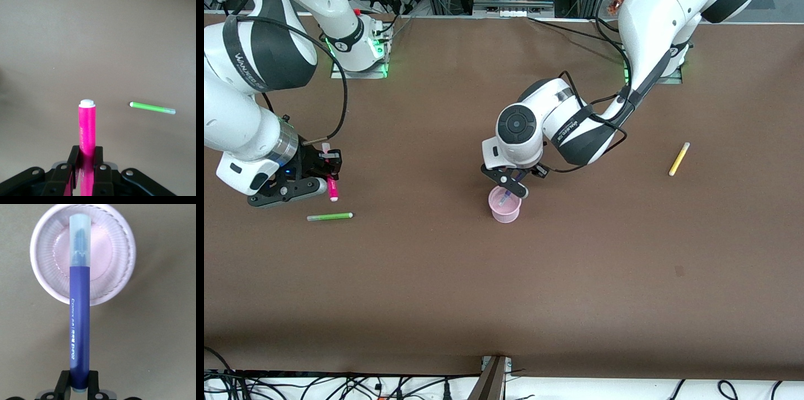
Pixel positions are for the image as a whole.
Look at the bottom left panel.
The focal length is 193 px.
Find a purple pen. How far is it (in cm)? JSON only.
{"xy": [79, 332], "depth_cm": 14.1}
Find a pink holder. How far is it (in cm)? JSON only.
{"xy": [122, 280], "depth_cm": 17.6}
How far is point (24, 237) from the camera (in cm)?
24.8
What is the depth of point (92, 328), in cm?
29.4
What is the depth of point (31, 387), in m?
0.324
